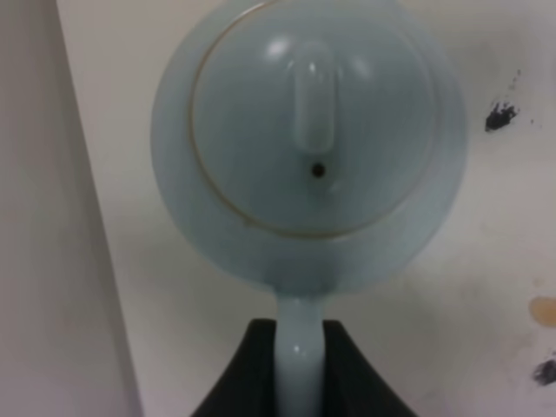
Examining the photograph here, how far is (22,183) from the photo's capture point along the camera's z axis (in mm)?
284

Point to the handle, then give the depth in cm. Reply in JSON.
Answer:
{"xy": [300, 356], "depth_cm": 9.7}

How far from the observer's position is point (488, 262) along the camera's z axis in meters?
0.181

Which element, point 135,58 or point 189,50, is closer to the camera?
point 189,50

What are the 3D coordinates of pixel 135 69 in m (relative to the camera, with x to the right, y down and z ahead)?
(-0.069, -0.066, 0.246)

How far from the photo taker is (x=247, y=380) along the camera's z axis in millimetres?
92

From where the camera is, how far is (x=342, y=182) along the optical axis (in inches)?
7.43

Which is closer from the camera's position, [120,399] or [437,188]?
[437,188]

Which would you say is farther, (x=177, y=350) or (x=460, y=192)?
(x=177, y=350)

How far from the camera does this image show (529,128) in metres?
0.169

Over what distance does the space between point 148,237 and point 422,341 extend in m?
0.137

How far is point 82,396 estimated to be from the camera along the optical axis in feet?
0.970

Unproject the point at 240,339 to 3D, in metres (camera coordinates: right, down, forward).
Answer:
(-0.019, 0.057, 0.239)

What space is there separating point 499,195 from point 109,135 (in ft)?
0.594

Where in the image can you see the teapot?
[308,139]

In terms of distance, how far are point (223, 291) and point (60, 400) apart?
12.5 cm

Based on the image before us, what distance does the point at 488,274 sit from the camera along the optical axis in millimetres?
182

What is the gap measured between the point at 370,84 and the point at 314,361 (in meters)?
0.115

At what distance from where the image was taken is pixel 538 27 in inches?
6.43
